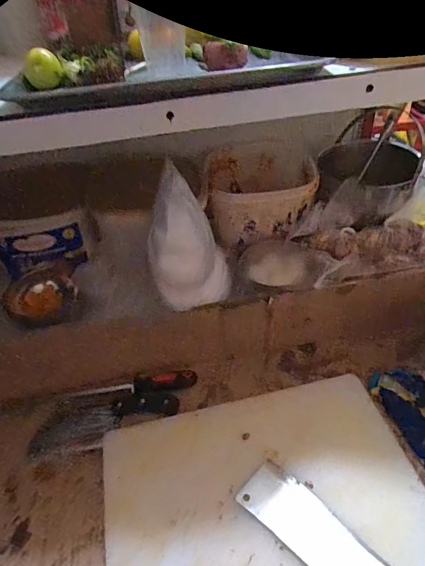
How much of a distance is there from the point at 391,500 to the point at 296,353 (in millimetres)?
284

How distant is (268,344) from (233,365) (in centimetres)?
7.6

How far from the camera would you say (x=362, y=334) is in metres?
0.768

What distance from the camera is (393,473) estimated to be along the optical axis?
588 mm

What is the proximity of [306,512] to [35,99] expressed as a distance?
623 mm

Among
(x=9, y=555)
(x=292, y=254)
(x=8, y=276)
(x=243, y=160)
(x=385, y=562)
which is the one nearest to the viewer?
(x=385, y=562)

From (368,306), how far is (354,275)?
0.064 m

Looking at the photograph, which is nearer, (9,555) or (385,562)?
(385,562)

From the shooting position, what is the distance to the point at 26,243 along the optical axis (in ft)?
2.449

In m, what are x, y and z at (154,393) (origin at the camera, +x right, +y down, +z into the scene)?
(-0.099, 0.189, 0.699)

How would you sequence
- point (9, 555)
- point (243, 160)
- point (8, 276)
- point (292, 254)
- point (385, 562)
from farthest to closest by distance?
point (243, 160), point (292, 254), point (8, 276), point (9, 555), point (385, 562)

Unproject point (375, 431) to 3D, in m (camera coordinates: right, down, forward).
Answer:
(0.256, 0.234, 0.646)

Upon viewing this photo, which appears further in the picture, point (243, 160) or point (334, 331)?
point (243, 160)

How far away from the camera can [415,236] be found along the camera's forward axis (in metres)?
0.771

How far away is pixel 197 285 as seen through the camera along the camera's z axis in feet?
2.210

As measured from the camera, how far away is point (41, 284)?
2.546ft

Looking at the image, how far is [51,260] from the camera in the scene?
82.2 centimetres

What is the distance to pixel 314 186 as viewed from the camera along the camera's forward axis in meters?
0.786

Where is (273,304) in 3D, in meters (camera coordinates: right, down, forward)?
(0.112, 0.040, 0.754)

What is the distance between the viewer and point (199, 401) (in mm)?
730

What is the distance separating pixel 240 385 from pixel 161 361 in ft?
0.518

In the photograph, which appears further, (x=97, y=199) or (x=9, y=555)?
(x=97, y=199)

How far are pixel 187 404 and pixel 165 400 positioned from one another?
0.138 feet
